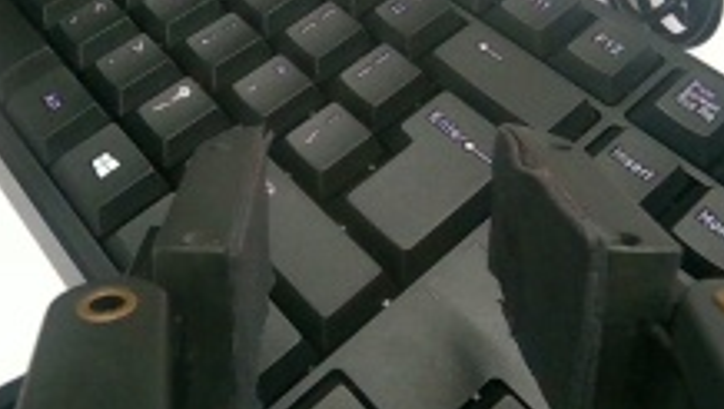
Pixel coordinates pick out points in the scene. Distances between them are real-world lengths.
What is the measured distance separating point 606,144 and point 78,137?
0.364ft

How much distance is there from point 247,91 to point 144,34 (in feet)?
0.107

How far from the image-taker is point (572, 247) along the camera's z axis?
0.078m

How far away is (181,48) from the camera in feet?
0.537

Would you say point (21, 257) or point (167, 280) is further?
point (21, 257)

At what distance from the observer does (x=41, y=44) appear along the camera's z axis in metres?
0.166

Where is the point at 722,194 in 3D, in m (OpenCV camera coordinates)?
(0.066, -0.002, 0.138)

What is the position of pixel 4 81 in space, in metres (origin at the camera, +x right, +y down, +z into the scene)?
(-0.083, -0.029, 0.161)

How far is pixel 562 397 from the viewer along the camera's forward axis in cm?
8.2

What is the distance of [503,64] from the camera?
6.10 inches

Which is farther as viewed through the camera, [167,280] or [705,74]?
[705,74]

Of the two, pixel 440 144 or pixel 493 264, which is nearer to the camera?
pixel 493 264

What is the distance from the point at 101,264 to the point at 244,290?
0.242 ft

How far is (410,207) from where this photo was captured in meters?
0.138

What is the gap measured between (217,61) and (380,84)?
0.037 metres

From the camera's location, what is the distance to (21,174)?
0.502ft

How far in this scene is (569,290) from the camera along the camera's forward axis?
0.261 ft

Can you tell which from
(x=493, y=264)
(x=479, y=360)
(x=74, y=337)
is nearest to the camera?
(x=74, y=337)

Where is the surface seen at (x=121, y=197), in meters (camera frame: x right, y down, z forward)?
(-0.048, -0.001, 0.143)

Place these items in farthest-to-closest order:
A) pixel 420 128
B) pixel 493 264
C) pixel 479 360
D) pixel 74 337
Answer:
pixel 420 128 > pixel 479 360 > pixel 493 264 > pixel 74 337

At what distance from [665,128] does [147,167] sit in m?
0.105

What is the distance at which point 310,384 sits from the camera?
0.407 feet
